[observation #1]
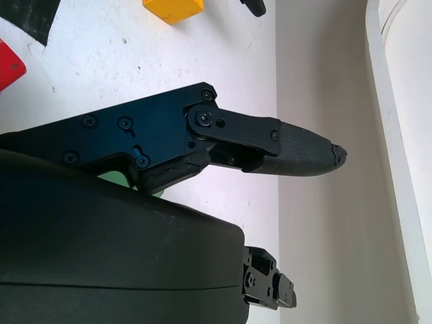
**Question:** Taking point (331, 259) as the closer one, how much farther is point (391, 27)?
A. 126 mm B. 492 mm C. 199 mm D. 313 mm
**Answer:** A.

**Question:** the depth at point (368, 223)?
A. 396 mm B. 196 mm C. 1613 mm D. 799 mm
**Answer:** D.

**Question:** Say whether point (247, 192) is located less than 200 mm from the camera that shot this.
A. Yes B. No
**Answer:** B.

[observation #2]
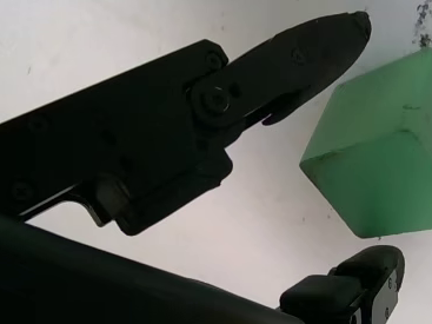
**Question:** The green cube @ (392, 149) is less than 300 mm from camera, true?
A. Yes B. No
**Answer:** A.

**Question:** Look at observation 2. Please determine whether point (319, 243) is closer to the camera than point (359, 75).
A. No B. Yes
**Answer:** A.

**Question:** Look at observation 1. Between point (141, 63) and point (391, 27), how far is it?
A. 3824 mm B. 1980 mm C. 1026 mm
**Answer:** C.

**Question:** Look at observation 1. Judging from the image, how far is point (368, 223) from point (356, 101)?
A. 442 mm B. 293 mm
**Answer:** A.

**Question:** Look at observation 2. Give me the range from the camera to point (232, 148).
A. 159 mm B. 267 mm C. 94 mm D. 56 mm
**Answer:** B.

